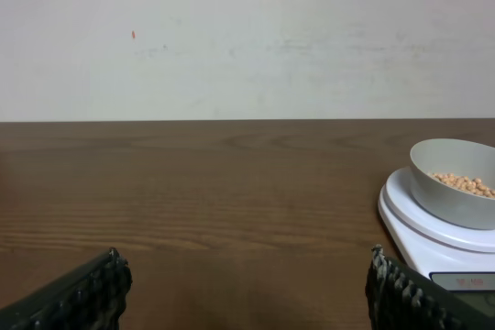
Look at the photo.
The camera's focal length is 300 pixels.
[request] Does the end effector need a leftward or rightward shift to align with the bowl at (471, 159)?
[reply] Right
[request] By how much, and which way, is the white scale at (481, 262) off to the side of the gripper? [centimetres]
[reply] 21.3 centimetres to the right
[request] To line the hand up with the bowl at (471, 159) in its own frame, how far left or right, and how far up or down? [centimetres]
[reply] 25.6 centimetres to the right, then 7.3 centimetres down
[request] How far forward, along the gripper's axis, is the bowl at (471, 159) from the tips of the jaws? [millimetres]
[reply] Roughly 241 millimetres
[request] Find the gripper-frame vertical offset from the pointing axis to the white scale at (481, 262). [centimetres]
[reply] 12.8 centimetres down
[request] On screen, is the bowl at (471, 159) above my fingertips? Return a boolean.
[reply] True
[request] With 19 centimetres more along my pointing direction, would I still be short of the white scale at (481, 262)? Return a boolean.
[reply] False
